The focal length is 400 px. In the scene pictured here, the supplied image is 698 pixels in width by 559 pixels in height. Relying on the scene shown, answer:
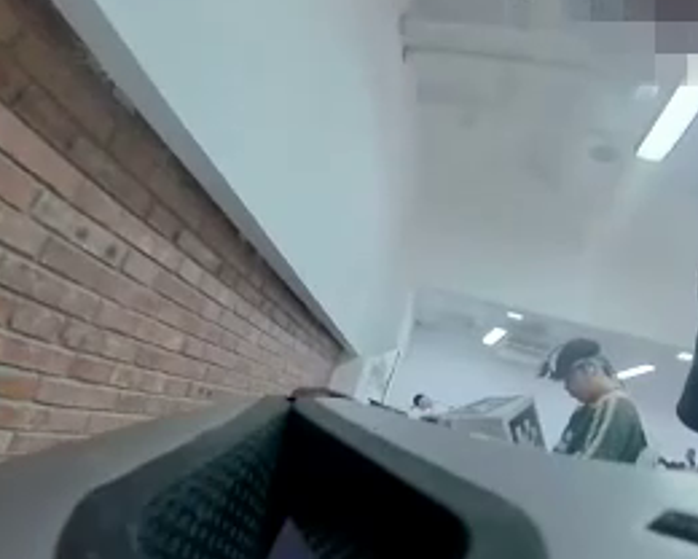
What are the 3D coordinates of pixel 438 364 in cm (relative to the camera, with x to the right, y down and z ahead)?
(93.8, 88.8, 432.0)

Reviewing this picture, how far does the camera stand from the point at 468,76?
2.347 m

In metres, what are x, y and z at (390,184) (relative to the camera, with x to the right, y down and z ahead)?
(0.261, -0.573, 2.440)

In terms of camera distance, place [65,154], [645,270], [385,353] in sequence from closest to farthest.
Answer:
[65,154] < [645,270] < [385,353]

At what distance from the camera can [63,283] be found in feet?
2.023

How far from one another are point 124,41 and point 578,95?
99.51 inches

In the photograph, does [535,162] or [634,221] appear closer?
[535,162]

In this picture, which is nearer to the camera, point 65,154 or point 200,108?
point 65,154

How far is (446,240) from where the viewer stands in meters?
3.469

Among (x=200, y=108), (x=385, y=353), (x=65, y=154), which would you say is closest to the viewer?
(x=65, y=154)

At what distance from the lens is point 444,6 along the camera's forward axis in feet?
6.375

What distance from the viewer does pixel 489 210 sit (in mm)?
3428

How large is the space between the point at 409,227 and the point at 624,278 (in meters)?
1.842

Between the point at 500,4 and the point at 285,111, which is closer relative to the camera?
the point at 285,111

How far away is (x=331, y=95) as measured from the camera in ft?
3.892

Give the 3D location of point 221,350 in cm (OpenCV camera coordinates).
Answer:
(-40.7, 23.9, 128.8)

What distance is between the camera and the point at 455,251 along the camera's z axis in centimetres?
344.6

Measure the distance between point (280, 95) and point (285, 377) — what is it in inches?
58.21

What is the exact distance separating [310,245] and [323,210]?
13.8 cm

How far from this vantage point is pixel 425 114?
9.082ft

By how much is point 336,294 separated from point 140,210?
1.226 meters

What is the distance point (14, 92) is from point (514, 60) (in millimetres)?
2068

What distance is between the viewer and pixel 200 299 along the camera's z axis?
1.078 m
